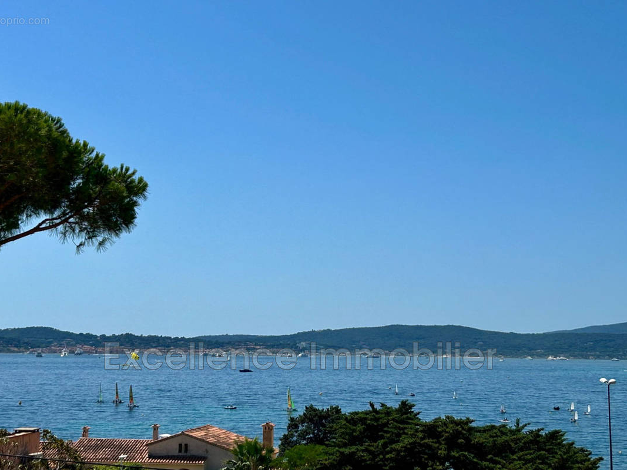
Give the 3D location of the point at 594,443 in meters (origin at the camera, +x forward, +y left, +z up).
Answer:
(70.42, -29.03, -21.50)

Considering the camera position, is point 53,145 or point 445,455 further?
point 445,455

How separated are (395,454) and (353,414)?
5.08 metres

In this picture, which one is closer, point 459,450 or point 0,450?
point 0,450

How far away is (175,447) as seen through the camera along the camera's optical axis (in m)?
36.9

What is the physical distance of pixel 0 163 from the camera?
10.8 m

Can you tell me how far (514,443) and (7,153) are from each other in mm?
22366

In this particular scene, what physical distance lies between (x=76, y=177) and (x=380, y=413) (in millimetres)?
19856

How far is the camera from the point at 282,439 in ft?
143

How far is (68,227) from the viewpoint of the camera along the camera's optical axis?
42.8 ft

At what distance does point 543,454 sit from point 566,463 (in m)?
0.84

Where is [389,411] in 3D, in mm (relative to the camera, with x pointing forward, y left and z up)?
(29104, -3273, -7578)

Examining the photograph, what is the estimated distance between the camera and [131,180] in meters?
13.6

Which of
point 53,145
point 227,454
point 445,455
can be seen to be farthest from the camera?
point 227,454

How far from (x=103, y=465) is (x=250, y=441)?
1924 centimetres

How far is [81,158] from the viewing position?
40.7 feet

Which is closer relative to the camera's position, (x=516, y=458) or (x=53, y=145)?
(x=53, y=145)

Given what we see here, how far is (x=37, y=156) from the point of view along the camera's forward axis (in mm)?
11065

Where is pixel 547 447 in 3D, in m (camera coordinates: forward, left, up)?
(26.66, -9.17, -8.33)

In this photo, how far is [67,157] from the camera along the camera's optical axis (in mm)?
12052

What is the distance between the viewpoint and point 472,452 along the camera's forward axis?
82.7 feet

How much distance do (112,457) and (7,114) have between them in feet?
107

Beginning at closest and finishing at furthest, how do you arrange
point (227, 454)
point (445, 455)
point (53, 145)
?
point (53, 145) < point (445, 455) < point (227, 454)
